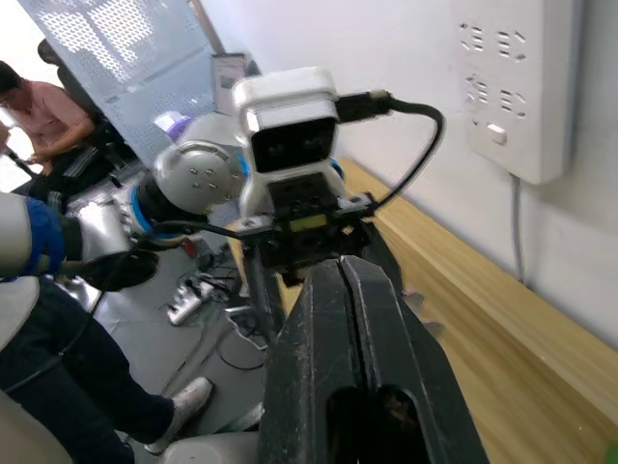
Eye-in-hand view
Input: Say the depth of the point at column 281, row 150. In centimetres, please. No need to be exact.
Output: The camera is 19 centimetres from the point at column 281, row 150.
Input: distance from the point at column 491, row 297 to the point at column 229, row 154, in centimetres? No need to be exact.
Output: Around 35 centimetres, point to point.
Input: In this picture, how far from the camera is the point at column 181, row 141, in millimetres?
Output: Approximately 296 millimetres.
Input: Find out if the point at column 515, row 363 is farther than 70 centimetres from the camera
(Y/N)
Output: N.
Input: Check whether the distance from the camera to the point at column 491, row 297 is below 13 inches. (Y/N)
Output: N.
